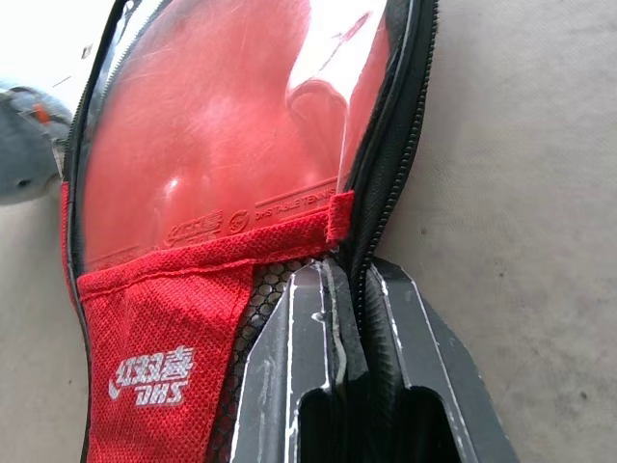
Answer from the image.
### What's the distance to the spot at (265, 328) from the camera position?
About 7.0 cm.

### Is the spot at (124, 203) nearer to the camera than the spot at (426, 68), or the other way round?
The spot at (426, 68).

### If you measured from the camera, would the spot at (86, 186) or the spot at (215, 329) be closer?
The spot at (215, 329).

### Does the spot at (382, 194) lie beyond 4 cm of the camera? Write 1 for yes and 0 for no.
1

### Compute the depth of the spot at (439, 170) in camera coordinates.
About 9.9 cm.

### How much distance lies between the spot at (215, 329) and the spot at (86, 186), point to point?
About 10.6 cm.

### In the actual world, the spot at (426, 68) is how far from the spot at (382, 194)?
About 3.3 cm.

